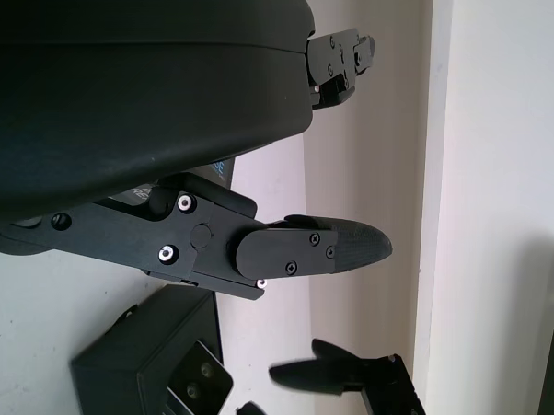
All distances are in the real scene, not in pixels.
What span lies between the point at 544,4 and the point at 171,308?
0.53 metres

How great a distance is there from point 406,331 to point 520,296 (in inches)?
7.17

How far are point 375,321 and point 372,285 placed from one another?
0.232 feet

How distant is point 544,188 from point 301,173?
0.33m

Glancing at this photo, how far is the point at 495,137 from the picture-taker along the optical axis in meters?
0.47

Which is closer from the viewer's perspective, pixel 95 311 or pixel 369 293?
pixel 95 311

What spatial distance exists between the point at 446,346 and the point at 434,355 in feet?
0.09

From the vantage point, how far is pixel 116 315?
0.19 metres

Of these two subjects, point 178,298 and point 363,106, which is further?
point 363,106

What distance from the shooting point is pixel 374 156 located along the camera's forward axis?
52.6cm

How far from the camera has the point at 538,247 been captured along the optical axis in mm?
512

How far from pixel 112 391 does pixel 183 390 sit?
0.03 m

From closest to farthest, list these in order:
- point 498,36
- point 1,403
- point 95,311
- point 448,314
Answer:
point 1,403
point 95,311
point 498,36
point 448,314

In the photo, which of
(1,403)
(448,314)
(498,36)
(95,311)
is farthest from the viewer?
(448,314)

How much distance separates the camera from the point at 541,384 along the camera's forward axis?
0.58m

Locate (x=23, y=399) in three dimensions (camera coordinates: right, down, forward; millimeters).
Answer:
(-100, 76, 143)

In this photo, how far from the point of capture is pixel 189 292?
0.21m

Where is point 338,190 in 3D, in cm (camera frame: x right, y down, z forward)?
(9.4, -2.7, 55.3)

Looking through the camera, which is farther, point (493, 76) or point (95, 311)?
point (493, 76)

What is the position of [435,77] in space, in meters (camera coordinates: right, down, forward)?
(0.201, -0.165, 0.452)

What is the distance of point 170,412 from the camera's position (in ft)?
0.57

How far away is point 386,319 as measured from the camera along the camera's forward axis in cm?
61.2

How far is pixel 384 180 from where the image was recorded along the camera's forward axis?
1.751 feet
